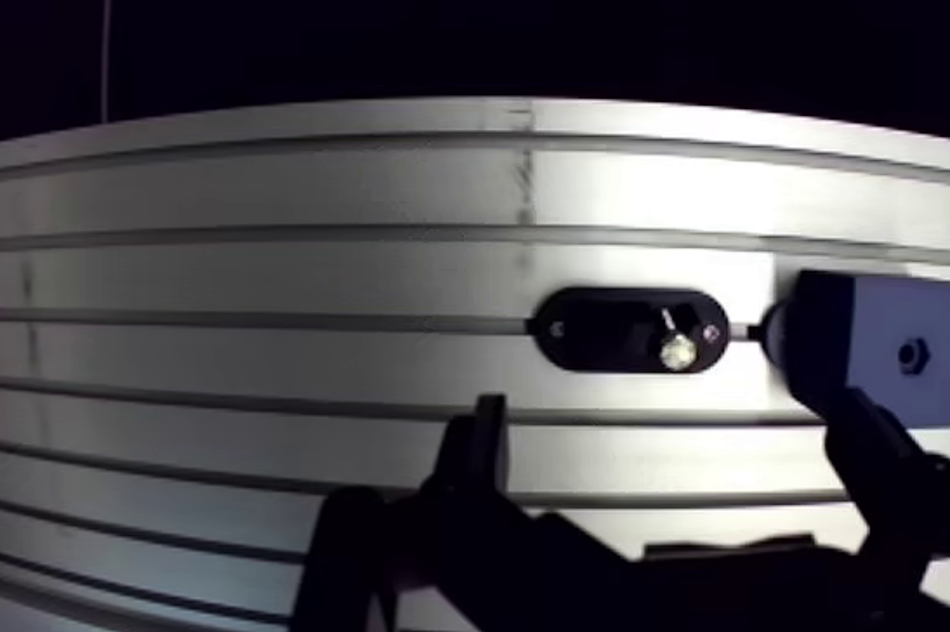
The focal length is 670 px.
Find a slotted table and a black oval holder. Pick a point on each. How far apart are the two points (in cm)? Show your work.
Slotted table: pixel (256, 226), depth ≈ 35.3 cm
Black oval holder: pixel (603, 327), depth ≈ 34.8 cm
Offset in the image plane ≈ 20.5 cm
Depth offset = 35.3 - 34.8 = 0.5 cm
Distance = √(offset in the image plane² + depth offset²) = √(20.5² + 0.5²) = 20.5 cm
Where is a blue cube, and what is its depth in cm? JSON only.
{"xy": [879, 344], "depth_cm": 29.0}
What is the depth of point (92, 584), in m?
0.385
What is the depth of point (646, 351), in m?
0.347
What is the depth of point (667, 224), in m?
0.351
